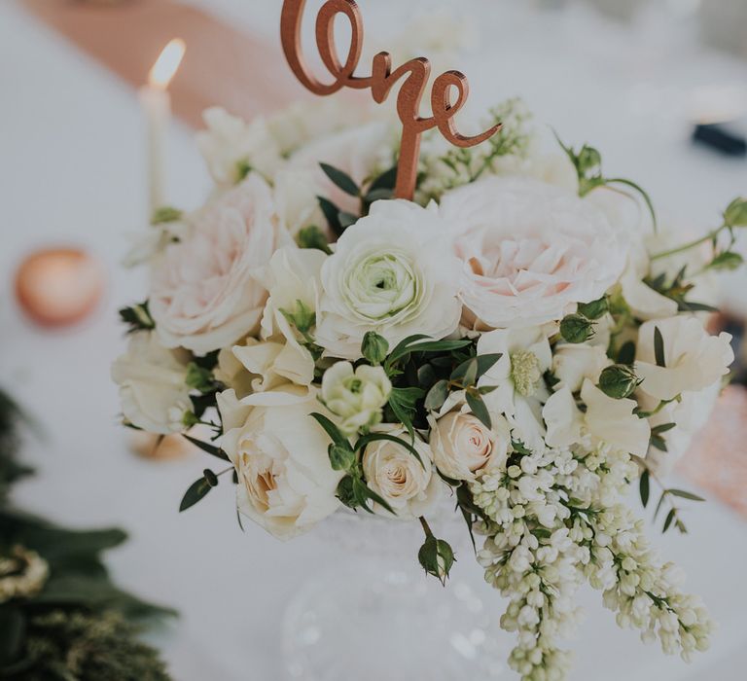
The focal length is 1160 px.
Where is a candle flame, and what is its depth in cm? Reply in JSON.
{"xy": [167, 64], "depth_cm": 71.4}
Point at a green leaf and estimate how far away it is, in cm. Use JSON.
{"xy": [425, 346], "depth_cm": 49.4}
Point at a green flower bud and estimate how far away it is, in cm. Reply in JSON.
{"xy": [437, 557], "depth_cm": 51.3}
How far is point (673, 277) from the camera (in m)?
0.595
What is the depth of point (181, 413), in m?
0.545
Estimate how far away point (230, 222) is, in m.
0.566
